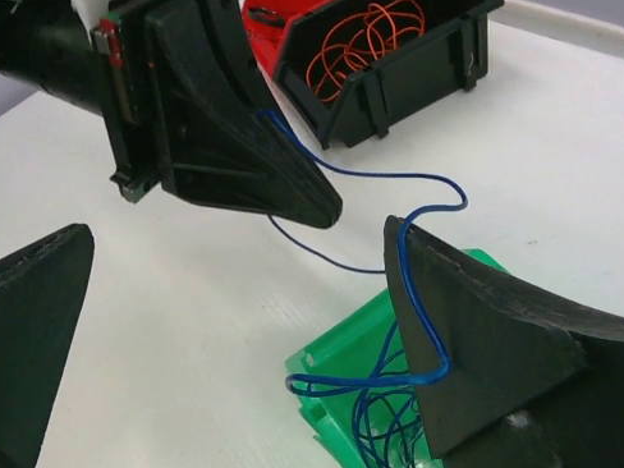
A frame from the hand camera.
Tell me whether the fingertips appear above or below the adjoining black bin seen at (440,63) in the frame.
below

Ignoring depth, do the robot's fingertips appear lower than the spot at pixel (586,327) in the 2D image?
no

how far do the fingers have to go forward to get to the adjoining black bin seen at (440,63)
0.253m

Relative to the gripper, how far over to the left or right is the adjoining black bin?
0.162m right

